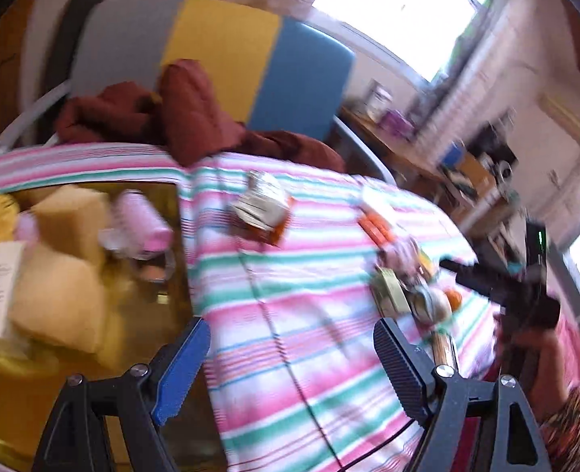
Which would the camera see as farther away: the hair roller at [144, 223] or the chair at [225, 58]?
the chair
Which would the camera see as farther away: pixel [256, 313] or the packet at [263, 203]?
the packet at [263, 203]
Which would the camera see as farther away: pixel [347, 293] or the worktop at [297, 332]?
pixel [347, 293]
Which would the camera see as farther away: pixel [415, 57] or pixel [331, 260]?
pixel [415, 57]
Which would the camera see as farther away: pixel [318, 40] or pixel [234, 428]?
pixel [318, 40]
Quick one: depth of pixel [292, 263] in inches? Roughly is fine.
12 inches
how far is it the hair roller at [144, 223] to pixel [347, 293]
I need it in inches. Roughly is fine.
10 inches
Please give distance of the chair at [225, 58] from the worktop at [297, 332]. I need it in inches. Roughly is fine.
34 inches
